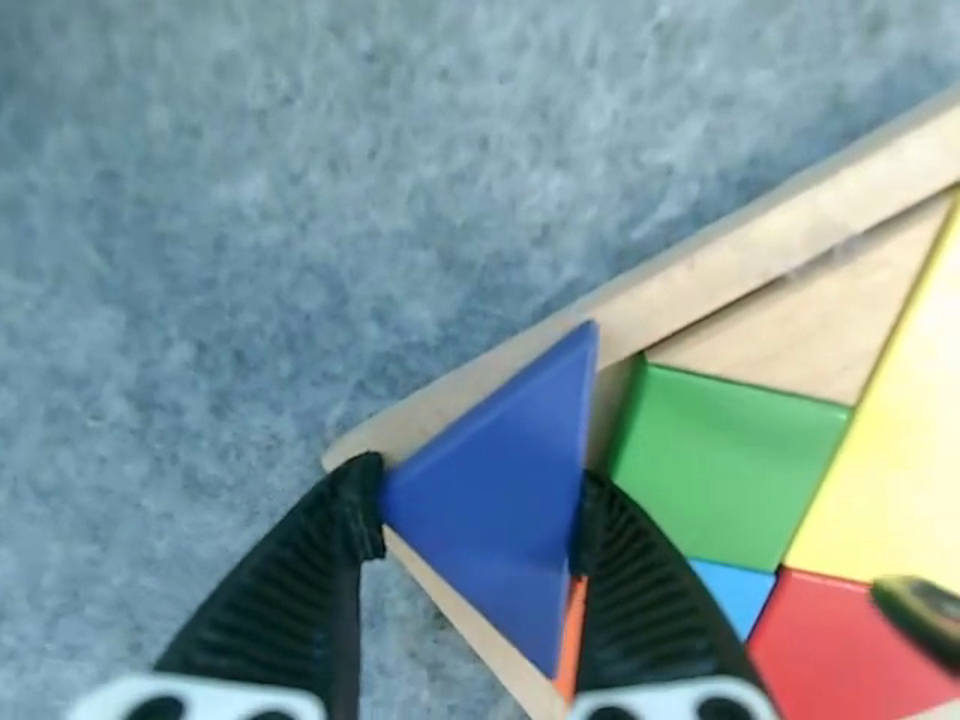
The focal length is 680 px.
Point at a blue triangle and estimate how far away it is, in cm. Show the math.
Position in the image: (501, 495)
Opposite edges: (388, 476), (578, 502)
Size in the image = √((578 − 388)² + (502 − 476)²) = 192 px
Actual size ≈ 3.1 cm
Distance = focal length × actual size ÷ size in the image = 680 × 3.1 ÷ 192 = 11.0 cm
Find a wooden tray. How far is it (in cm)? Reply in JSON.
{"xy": [749, 248], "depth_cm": 10.3}
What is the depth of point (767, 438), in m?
0.12
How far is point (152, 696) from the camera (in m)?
0.07
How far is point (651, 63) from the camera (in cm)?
10.0
